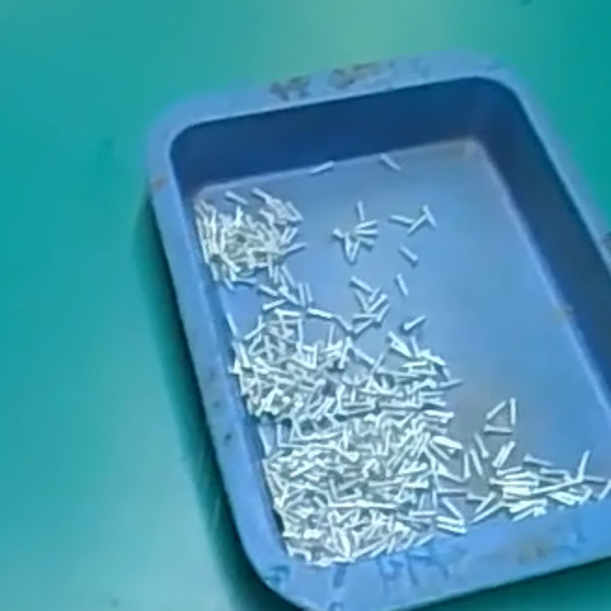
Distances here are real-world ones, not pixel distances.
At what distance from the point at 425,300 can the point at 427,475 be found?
2.09 inches

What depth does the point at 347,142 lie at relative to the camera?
0.319 meters

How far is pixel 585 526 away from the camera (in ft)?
0.787

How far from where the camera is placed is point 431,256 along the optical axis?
30.6 centimetres

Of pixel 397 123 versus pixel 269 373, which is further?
pixel 397 123

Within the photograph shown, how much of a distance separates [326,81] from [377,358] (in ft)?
0.283

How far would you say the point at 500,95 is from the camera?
318 mm

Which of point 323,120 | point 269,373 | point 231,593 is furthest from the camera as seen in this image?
point 323,120

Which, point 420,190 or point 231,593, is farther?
point 420,190

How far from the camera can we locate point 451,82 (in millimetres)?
316

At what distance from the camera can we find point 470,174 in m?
0.325

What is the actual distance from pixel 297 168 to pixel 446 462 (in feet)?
0.339

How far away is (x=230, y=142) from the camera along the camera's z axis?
1.006 ft

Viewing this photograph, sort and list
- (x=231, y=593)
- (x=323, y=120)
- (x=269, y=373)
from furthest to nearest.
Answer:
1. (x=323, y=120)
2. (x=269, y=373)
3. (x=231, y=593)

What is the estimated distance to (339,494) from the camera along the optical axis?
26.1 cm

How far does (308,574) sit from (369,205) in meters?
0.125

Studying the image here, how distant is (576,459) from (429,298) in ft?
0.194

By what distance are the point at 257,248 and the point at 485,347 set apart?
70mm

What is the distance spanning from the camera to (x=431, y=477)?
0.267 meters

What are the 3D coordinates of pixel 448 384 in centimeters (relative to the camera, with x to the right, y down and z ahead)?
(3.8, 2.1, 28.1)

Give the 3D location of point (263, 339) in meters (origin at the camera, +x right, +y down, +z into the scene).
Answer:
(-0.011, 0.009, 0.285)

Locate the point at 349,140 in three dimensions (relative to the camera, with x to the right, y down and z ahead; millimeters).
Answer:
(13, -50, 318)

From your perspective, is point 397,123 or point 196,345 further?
point 397,123
